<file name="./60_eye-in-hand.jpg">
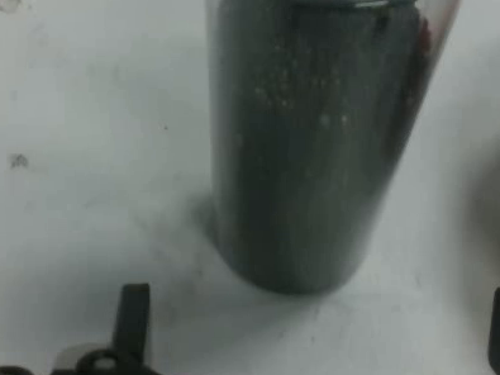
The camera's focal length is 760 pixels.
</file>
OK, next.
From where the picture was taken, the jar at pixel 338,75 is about 18.7 centimetres away.
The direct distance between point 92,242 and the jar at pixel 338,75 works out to 15.7 centimetres.
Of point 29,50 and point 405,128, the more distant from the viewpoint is point 29,50.
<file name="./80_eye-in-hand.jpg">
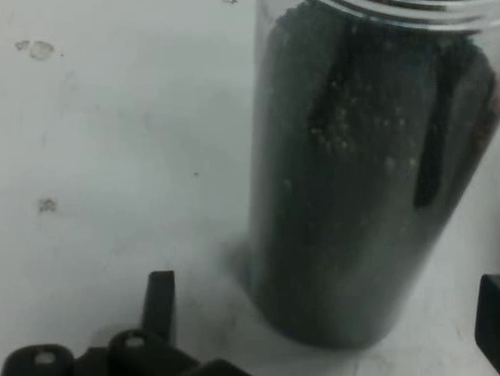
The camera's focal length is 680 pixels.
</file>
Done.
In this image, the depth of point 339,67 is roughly 14.2 centimetres.
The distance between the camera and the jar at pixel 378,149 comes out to 16.0 centimetres.
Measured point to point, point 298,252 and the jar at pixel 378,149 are 5.8 centimetres apart.
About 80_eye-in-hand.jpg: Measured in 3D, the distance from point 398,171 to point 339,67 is 3.6 centimetres.
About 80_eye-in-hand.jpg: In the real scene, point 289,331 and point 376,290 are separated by 4.8 centimetres, point to point.
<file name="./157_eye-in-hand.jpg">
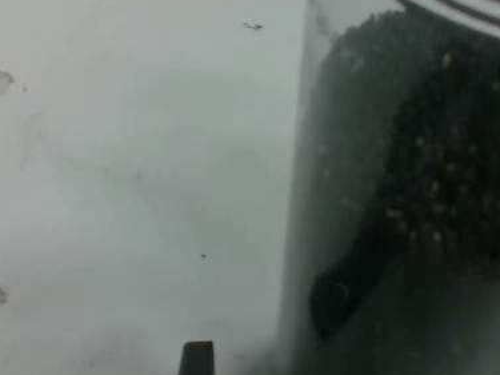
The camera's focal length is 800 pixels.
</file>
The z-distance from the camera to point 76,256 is 26.0 centimetres.
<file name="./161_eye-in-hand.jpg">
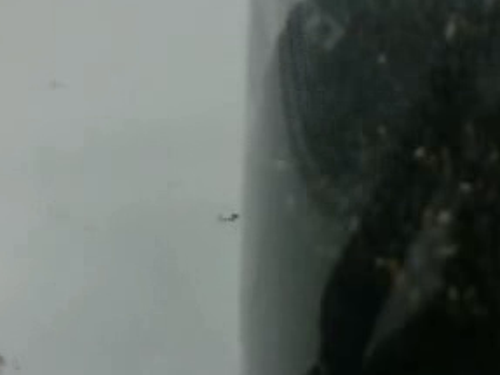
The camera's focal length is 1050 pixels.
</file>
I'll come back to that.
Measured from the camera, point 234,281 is 37.4 centimetres away.
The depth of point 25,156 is 42.6 centimetres.
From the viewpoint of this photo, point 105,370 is 36.3 centimetres away.
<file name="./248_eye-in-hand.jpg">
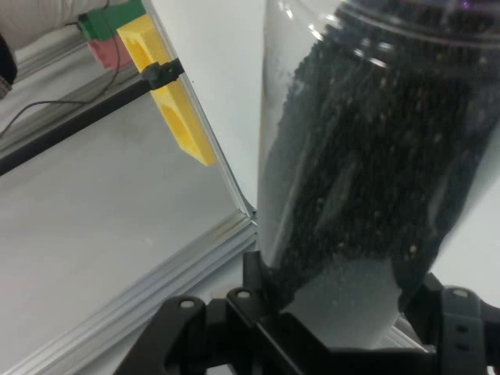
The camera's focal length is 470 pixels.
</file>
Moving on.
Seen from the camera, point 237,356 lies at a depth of 13.4 centimetres.
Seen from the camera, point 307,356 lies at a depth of 10.0 centimetres.
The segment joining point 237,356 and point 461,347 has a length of 5.9 centimetres.
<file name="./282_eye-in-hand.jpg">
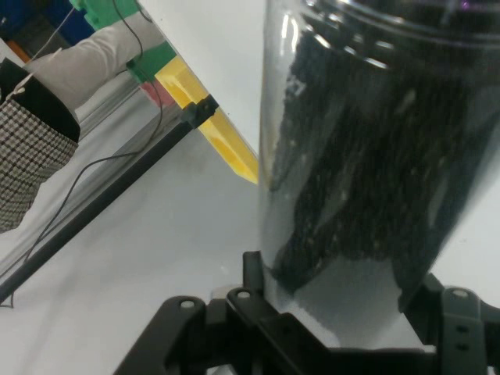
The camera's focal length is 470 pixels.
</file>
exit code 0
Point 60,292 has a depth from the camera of 138.1 centimetres.
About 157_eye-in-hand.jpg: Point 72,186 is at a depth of 27.7 centimetres.
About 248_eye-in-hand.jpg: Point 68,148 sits 152.8 centimetres from the camera.
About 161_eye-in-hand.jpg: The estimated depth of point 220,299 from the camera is 37.0 centimetres.
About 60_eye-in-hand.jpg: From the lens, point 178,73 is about 35.4 centimetres away.
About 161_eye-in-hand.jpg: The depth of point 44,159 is 42.3 centimetres.
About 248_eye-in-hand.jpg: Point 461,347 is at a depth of 10.6 centimetres.
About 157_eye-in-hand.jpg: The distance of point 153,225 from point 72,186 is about 3.3 centimetres.
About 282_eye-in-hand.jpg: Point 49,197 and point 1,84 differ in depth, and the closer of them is point 1,84.
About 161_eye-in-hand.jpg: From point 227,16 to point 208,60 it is 2.4 centimetres.
